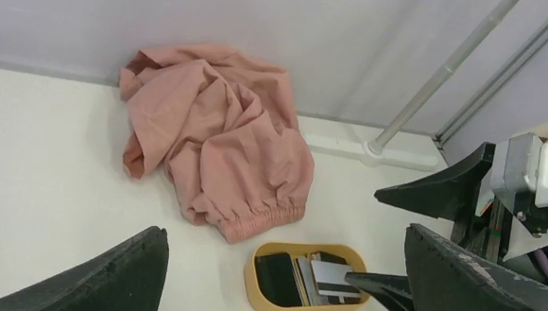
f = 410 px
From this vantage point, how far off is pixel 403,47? Pixel 403,47 has a depth from the camera of 85.3 cm.
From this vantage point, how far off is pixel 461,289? Pixel 461,289 has a depth from the camera of 9.4 cm.
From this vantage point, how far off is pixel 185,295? Pixel 185,295 has a depth from the camera of 52.3 cm.
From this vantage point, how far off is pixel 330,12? Pixel 330,12 has a depth from the camera of 75.0 cm.
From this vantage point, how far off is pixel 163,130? Pixel 163,130 has a depth from the camera of 59.9 cm.
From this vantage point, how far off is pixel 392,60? Pixel 392,60 has a depth from the camera of 87.1 cm.
